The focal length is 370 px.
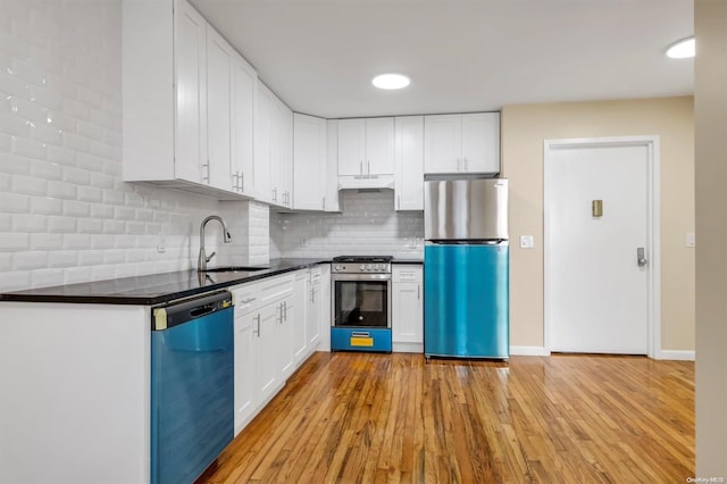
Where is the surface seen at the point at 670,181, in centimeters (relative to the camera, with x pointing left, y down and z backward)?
(-287, -57, -346)

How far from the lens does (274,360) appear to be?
8.45 feet

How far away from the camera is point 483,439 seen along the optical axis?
2.10 meters

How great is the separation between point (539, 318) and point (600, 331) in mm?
635

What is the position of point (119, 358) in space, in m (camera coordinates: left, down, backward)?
(0.91, 0.43, -1.38)

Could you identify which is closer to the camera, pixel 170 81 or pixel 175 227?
pixel 170 81

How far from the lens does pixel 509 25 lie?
2.27 metres

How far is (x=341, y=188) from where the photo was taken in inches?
160

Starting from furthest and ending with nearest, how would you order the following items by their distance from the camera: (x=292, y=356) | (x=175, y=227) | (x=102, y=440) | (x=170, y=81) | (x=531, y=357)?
(x=531, y=357), (x=292, y=356), (x=175, y=227), (x=170, y=81), (x=102, y=440)

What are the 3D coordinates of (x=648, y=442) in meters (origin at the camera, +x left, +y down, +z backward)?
(-1.58, 1.11, -2.05)

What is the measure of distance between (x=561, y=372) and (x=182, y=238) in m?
3.23

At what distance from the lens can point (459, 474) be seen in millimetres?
1789

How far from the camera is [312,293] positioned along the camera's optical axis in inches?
139

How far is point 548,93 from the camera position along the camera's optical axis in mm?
3342

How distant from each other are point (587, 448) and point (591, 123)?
289 centimetres

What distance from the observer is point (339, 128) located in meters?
4.05

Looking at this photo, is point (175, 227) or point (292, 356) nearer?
point (175, 227)

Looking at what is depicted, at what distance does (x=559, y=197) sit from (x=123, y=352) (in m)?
3.74

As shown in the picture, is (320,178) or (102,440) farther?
(320,178)

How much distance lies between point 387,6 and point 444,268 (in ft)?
7.28

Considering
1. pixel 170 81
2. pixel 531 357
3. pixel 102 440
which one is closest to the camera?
pixel 102 440

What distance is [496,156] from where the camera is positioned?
381cm

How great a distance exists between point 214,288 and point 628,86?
12.1 feet
